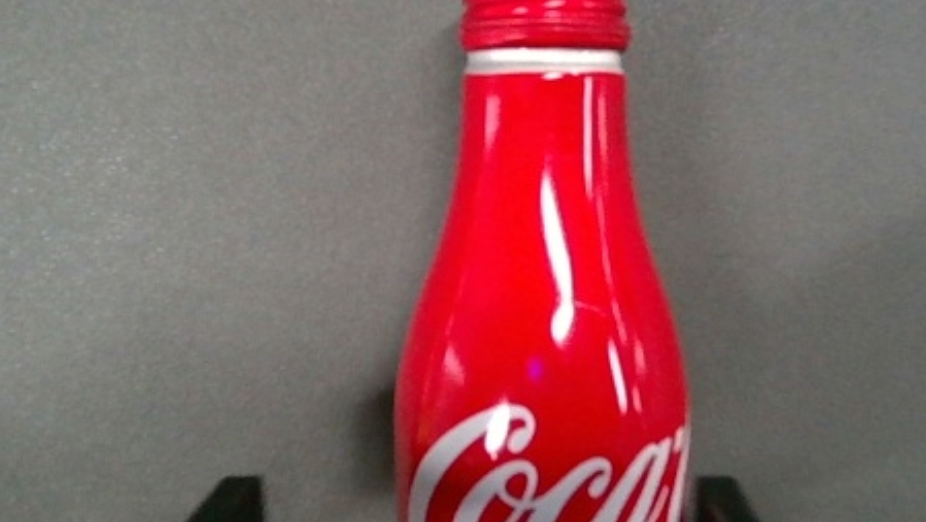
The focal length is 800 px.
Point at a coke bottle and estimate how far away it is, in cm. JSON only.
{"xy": [543, 347], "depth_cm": 11.7}
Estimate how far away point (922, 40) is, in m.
0.16
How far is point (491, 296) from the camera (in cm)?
12.0
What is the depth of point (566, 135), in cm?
12.2
